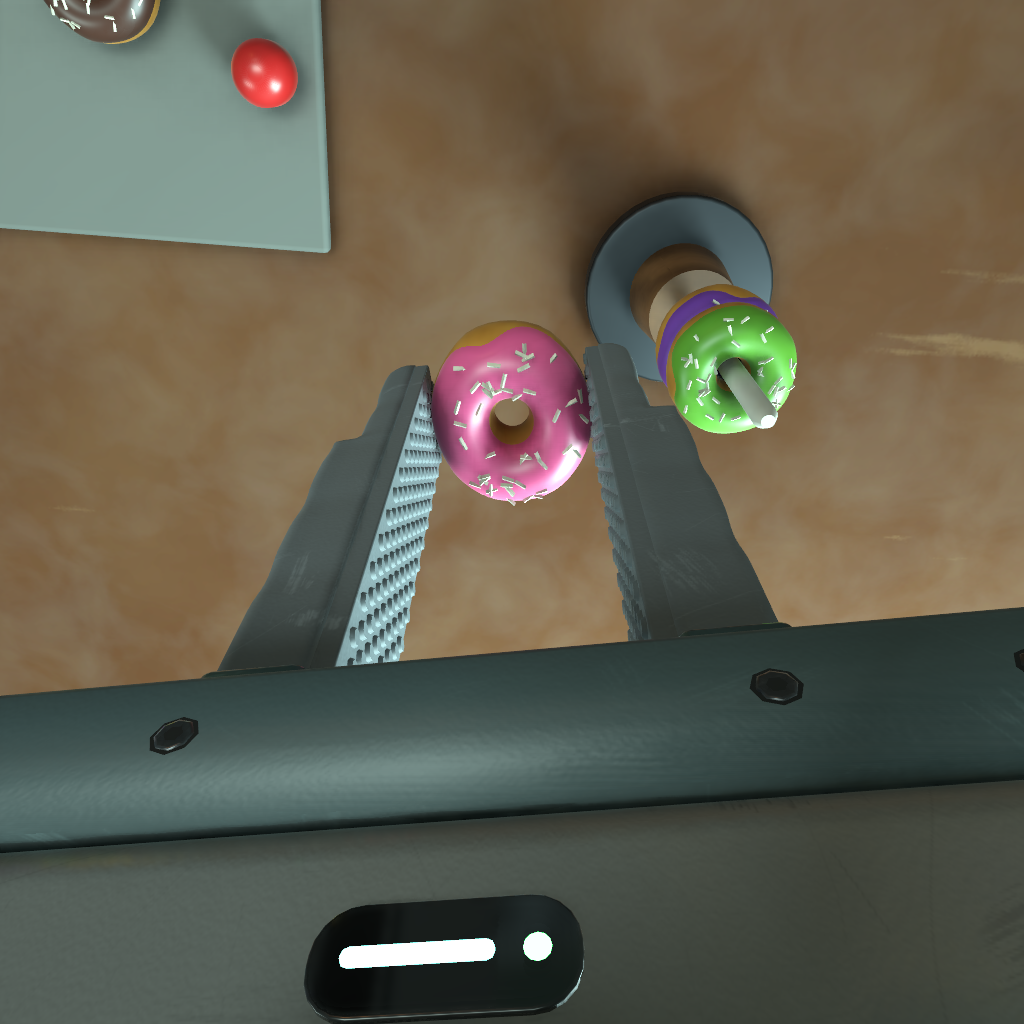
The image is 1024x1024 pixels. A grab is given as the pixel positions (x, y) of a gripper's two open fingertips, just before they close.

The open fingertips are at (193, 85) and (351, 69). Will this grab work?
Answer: Yes

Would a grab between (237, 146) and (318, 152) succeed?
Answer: No

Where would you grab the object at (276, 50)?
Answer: [[264, 5], [277, 132]]

